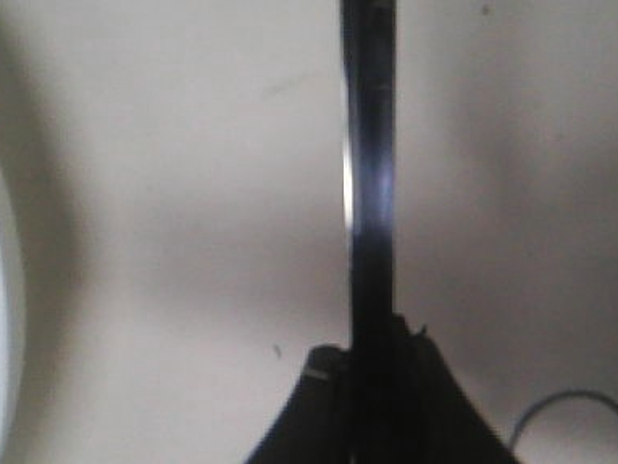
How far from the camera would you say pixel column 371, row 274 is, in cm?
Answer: The camera is 10.0 cm from pixel column 371, row 274.
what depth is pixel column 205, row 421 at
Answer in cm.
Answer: 17.2 cm from the camera.
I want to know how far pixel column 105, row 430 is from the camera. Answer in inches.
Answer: I'd estimate 6.9 in.
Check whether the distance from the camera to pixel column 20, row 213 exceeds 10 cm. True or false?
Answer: true
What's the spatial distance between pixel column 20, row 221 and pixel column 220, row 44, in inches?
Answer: My estimate is 2.2 in.
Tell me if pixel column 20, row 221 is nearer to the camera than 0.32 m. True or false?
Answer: true
